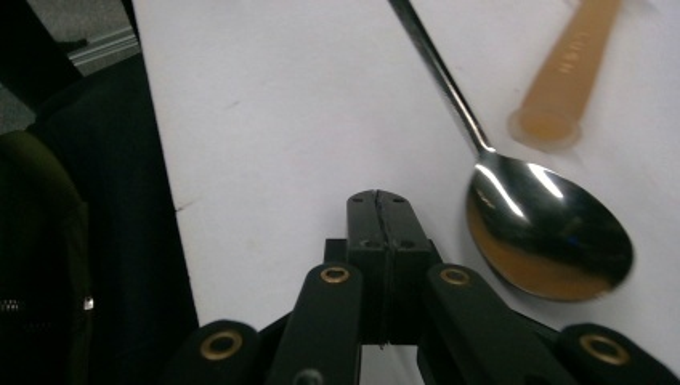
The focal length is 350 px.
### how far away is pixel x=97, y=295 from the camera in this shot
roughly 6.6 in

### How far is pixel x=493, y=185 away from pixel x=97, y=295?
roughly 7.2 in

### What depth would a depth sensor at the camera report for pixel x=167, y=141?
roughly 5.3 in

